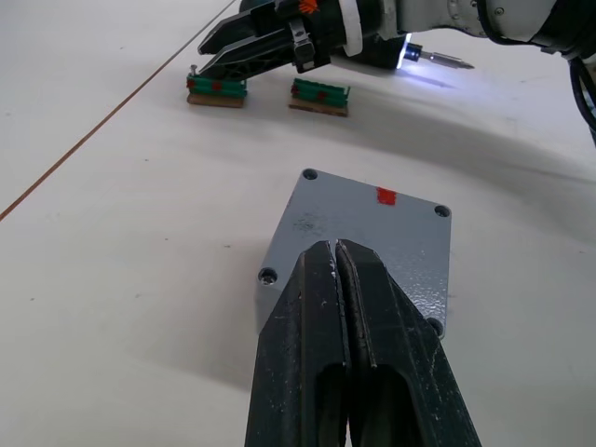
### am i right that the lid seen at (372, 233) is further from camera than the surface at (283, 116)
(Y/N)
N

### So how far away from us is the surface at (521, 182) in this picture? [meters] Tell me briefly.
The depth of the surface at (521, 182) is 0.279m.

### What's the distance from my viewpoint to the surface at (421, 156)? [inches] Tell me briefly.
Relative to the camera, the surface at (421, 156) sits at a depth of 11.2in.

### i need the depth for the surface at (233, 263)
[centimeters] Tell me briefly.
The camera sees the surface at (233, 263) at a depth of 20.7cm.

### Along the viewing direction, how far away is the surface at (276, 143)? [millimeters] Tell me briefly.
From where the picture was taken, the surface at (276, 143) is about 274mm away.

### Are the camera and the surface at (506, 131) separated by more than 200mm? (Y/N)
Y

